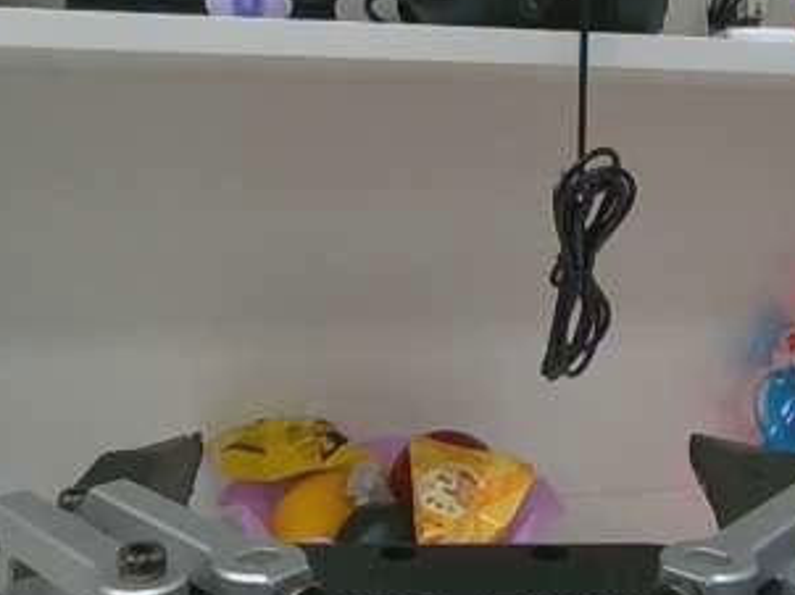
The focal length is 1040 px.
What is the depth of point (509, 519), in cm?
61.3
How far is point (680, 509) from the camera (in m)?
0.807
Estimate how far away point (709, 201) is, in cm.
83.6
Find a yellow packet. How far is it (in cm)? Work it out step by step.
Location: (467, 488)
Edges: (414, 492), (527, 492)
Apparent span = 527 − 414 = 113 px
Real span ≈ 6.8 cm
Distance from the camera = focal length × real span / apparent span = 1040 × 6.8 / 113 = 62.6 cm
